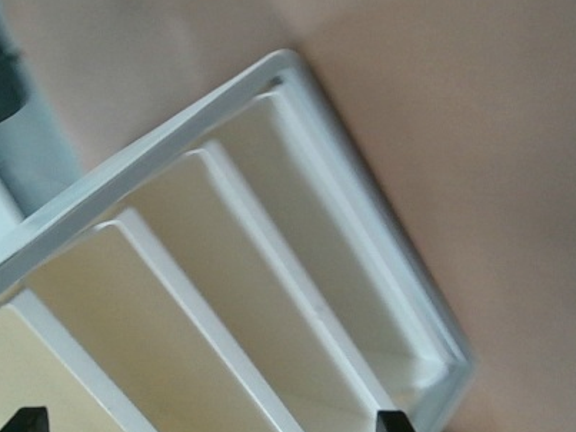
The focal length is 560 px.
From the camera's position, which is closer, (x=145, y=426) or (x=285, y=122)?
(x=145, y=426)

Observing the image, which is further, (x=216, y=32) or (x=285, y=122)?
(x=216, y=32)

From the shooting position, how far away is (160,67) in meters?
0.481

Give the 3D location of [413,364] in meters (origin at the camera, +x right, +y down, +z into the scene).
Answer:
(0.099, 0.118, 0.444)

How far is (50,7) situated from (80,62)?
0.059 metres

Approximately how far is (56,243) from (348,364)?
0.212 metres

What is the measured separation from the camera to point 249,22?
14.92 inches

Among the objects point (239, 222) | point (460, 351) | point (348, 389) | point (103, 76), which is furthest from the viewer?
point (103, 76)

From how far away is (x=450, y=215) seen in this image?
0.365 meters

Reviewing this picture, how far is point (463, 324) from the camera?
42.1cm

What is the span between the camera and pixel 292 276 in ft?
1.168

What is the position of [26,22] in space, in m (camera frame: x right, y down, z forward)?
(-0.289, -0.214, 0.595)

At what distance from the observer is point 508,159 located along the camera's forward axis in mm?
312

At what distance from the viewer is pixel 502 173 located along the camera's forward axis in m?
0.320

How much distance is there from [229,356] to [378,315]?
6.24 inches

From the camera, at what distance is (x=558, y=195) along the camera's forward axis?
30.5 cm

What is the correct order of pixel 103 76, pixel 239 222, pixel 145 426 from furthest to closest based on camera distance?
pixel 103 76 → pixel 239 222 → pixel 145 426

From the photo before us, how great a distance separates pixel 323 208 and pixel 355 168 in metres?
0.039

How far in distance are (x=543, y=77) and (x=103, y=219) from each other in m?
0.230

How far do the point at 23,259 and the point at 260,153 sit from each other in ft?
0.615

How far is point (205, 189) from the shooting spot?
0.358 m

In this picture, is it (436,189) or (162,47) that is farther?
(162,47)

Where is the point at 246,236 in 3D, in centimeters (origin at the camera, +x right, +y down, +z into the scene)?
(-2.8, 1.4, 36.1)
